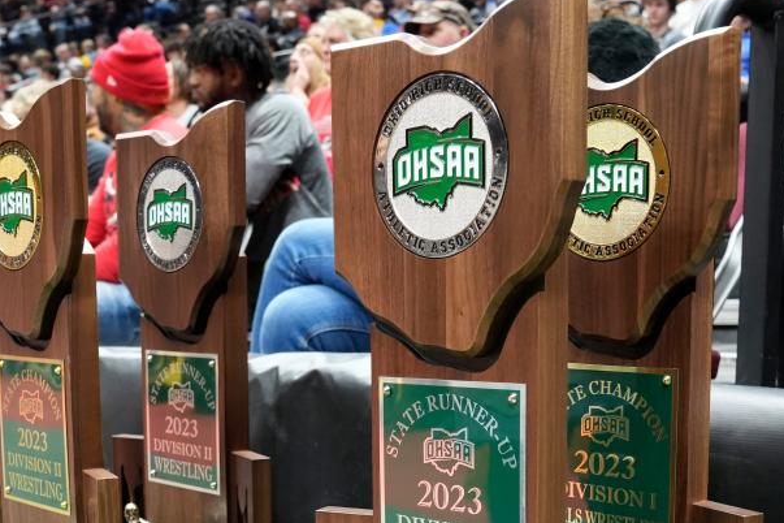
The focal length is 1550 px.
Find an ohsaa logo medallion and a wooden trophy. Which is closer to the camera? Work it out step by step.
Ohsaa logo medallion: pixel (441, 164), depth ≈ 98.9 cm
Wooden trophy: pixel (662, 463), depth ≈ 109.4 cm
Comparison: 98.9 < 109.4
Closer to the camera: ohsaa logo medallion
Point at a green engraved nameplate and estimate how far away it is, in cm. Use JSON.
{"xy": [454, 487], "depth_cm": 101.6}
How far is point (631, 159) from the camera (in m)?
1.07
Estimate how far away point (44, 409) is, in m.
1.34
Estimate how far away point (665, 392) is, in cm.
108.6
